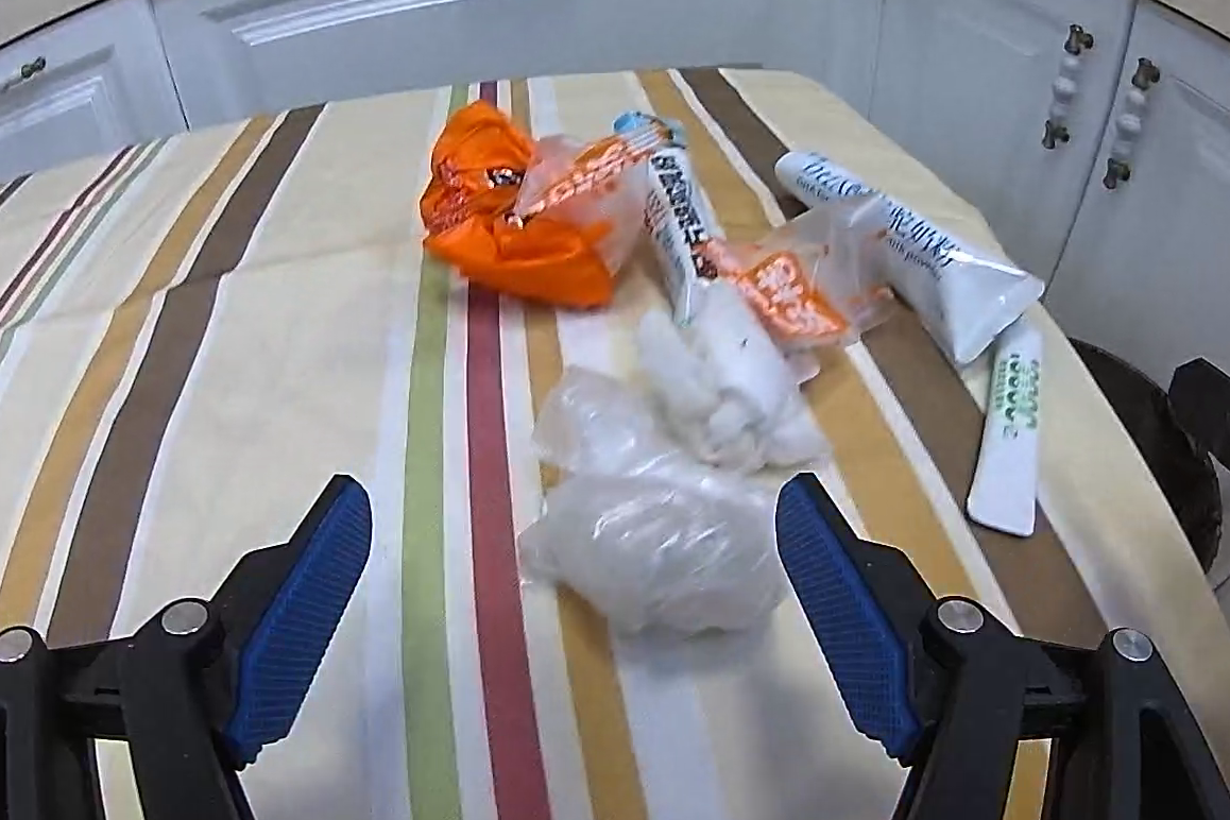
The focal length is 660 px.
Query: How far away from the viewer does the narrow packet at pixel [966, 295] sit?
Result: In camera coordinates, the narrow packet at pixel [966, 295] has a depth of 20.3 cm.
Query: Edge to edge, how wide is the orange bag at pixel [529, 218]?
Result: The orange bag at pixel [529, 218] measures 5.5 cm across.
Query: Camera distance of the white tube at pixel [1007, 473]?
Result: The white tube at pixel [1007, 473] has a depth from the camera of 16.6 cm.
